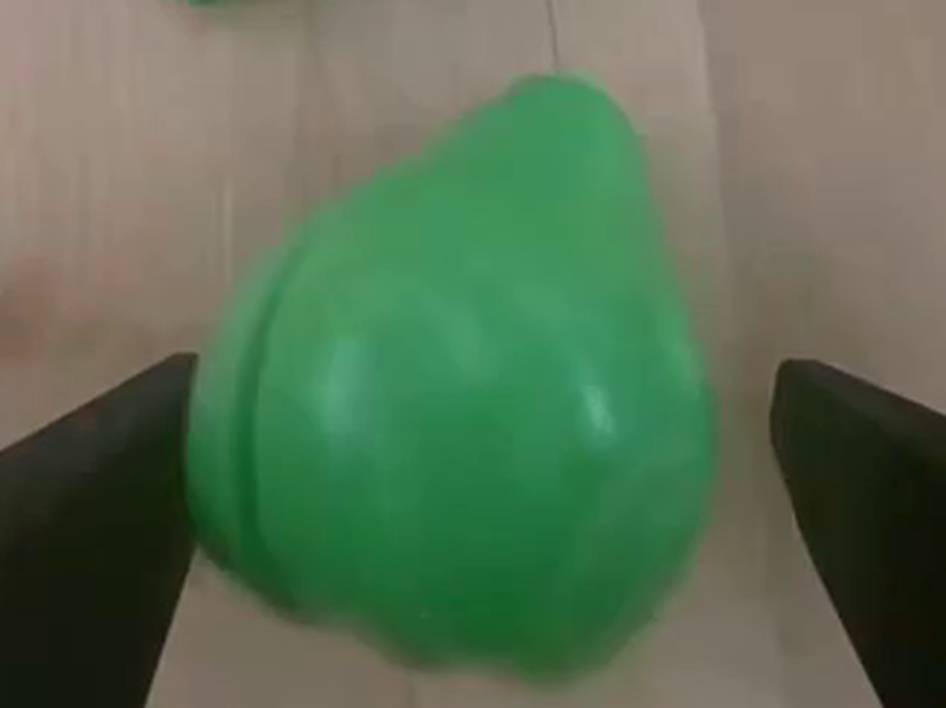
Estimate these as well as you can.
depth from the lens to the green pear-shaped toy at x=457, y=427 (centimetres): 8
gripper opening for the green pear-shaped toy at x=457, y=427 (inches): 2
